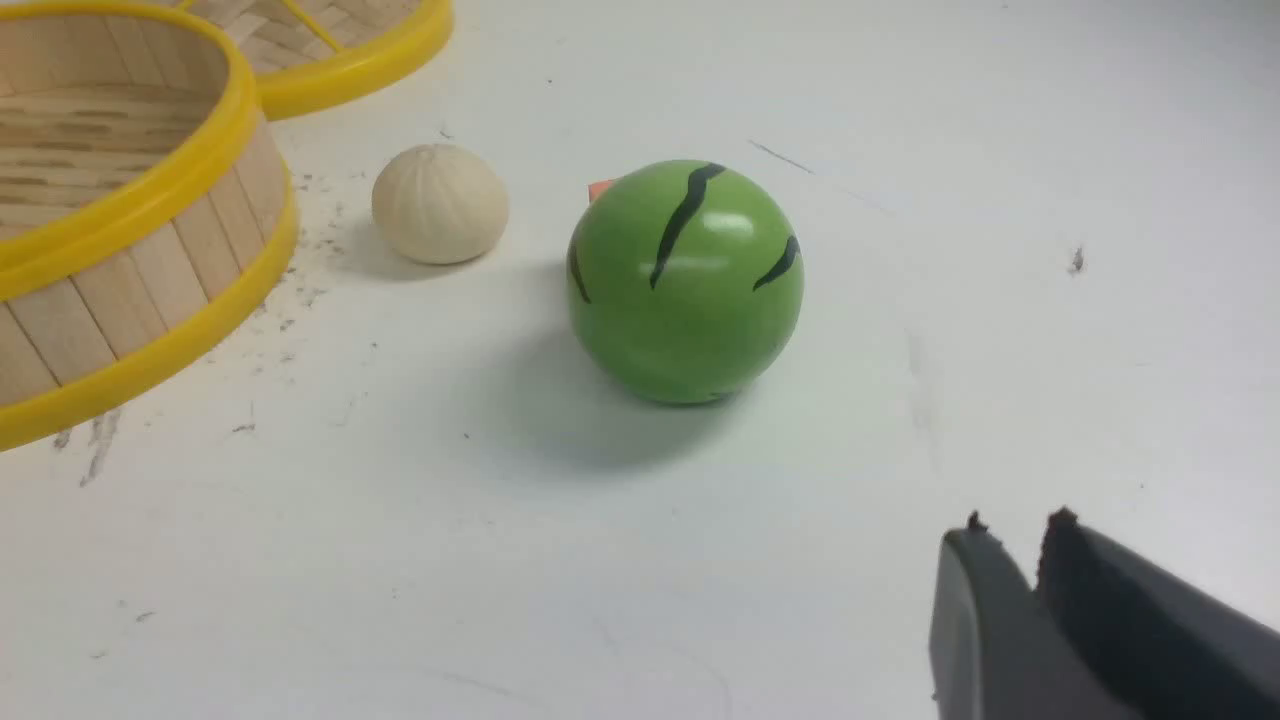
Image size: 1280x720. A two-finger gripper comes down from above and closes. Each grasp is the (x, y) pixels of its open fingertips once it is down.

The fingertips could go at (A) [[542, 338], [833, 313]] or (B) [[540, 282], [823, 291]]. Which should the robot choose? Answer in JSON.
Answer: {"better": "B", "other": "slips"}

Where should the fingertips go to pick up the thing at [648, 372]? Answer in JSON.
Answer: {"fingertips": [[538, 282], [825, 272]]}

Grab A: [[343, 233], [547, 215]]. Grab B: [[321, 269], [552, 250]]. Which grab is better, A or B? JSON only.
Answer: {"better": "A", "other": "slips"}

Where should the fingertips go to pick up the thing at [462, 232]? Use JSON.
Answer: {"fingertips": [[335, 232], [555, 221]]}

